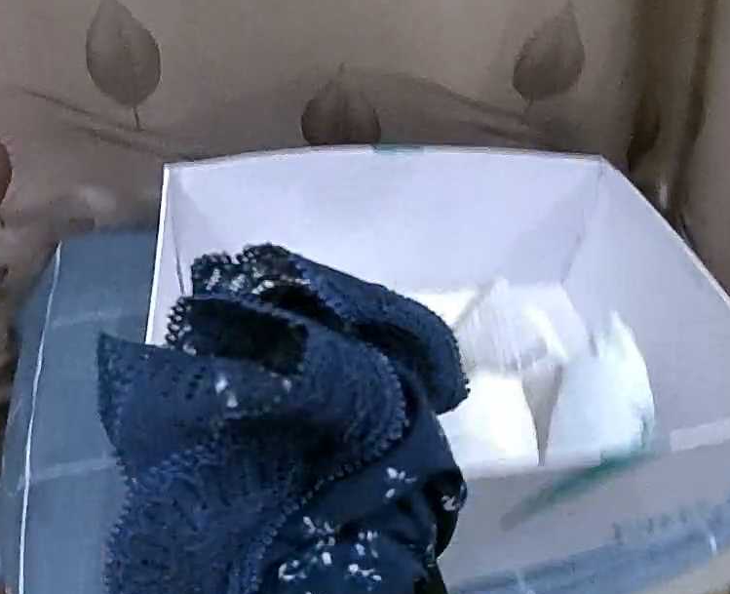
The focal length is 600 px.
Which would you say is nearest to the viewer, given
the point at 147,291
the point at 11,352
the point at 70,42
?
the point at 70,42

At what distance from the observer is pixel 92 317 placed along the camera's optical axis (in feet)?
1.296

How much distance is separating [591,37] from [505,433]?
0.292m

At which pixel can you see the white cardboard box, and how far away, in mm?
(705, 352), 303 mm

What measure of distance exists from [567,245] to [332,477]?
387 millimetres

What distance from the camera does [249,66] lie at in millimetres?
380

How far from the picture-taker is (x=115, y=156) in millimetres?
431

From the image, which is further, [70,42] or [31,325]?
[31,325]

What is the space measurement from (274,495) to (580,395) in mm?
236

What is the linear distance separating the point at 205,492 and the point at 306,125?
0.377 m

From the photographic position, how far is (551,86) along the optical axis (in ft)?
1.390

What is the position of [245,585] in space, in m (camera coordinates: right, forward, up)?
(-0.018, 0.083, -0.044)

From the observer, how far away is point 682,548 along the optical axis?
0.947ft

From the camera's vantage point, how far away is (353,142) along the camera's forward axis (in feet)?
1.465

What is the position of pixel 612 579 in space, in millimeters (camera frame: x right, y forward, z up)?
(135, 274, -144)

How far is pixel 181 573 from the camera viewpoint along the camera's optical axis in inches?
3.24

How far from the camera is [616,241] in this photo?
392 mm

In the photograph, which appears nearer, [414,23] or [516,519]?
[516,519]
